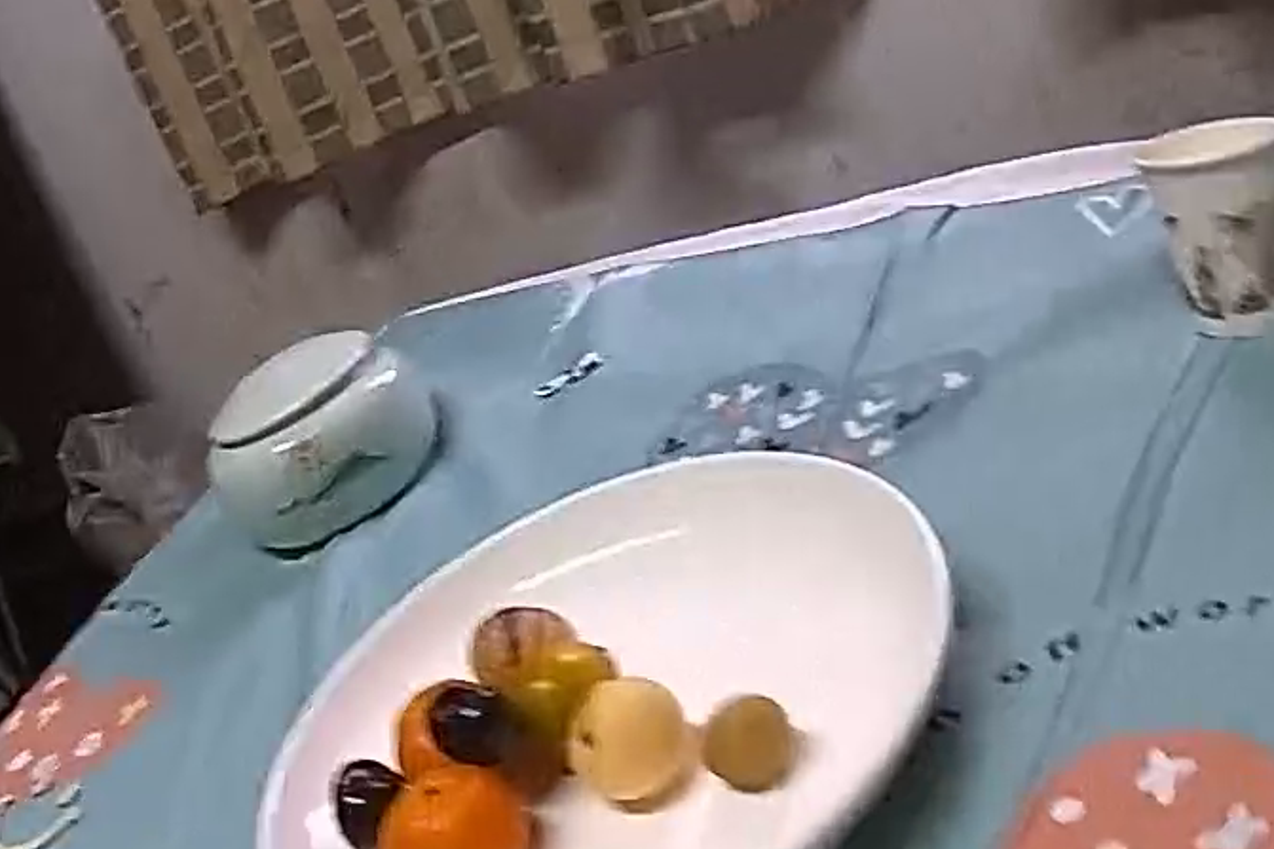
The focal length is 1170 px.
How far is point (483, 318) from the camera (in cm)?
81.7
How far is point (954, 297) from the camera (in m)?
0.574
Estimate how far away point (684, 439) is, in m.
0.574
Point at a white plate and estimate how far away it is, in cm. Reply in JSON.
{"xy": [796, 582], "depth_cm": 42.5}
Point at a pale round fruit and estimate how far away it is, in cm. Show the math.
Pixel: (627, 735)
Endpoints: (582, 700), (682, 780)
Size in the image = √((682 - 582)² + (780 - 700)²) = 128 px
Physical size ≈ 3.9 cm
Distance = focal length × physical size / size in the image = 1170 × 3.9 / 128 = 35.6 cm
